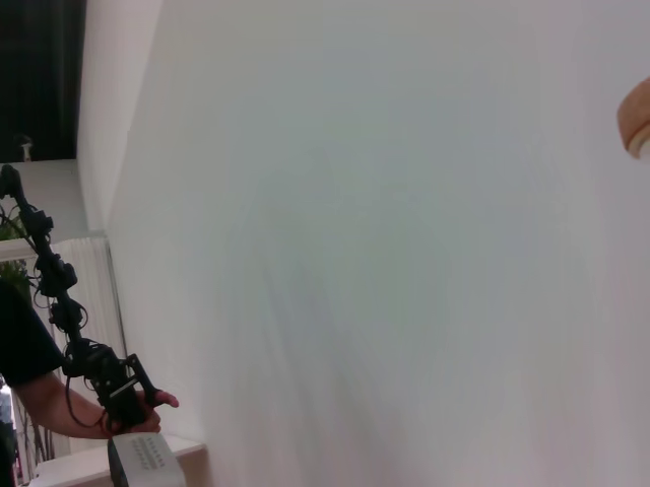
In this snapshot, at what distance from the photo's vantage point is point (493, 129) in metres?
0.592

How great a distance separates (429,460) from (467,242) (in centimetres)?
28.5

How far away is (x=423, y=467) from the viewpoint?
76.2cm

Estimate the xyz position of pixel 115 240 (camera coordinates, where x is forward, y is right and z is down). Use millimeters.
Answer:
(2603, -912, -19)

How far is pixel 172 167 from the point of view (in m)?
1.658

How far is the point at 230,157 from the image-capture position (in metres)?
1.240

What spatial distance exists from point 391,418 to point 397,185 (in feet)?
1.022

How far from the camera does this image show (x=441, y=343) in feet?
2.294

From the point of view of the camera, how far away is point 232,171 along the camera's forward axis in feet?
4.079

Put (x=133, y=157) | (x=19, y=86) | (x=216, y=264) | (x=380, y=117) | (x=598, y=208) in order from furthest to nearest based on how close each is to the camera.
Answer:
(x=19, y=86) > (x=133, y=157) > (x=216, y=264) > (x=380, y=117) > (x=598, y=208)

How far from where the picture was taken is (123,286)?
256.9 centimetres

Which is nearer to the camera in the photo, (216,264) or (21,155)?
(216,264)

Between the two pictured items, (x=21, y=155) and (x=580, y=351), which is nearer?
(x=580, y=351)

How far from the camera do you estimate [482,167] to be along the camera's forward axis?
0.609 m

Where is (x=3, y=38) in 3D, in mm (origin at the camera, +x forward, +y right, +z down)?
(3461, -1834, -1160)

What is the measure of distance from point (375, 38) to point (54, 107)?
379.5 cm

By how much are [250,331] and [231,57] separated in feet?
1.774

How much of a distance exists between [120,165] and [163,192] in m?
0.622

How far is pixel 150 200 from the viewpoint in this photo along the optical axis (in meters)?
1.932

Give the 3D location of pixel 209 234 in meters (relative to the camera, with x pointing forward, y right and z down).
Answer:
(1.429, -0.284, -0.024)

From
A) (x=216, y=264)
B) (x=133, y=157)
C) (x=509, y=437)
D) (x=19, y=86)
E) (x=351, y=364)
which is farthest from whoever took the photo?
(x=19, y=86)

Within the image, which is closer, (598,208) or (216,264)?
(598,208)

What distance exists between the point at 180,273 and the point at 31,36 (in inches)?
100.04
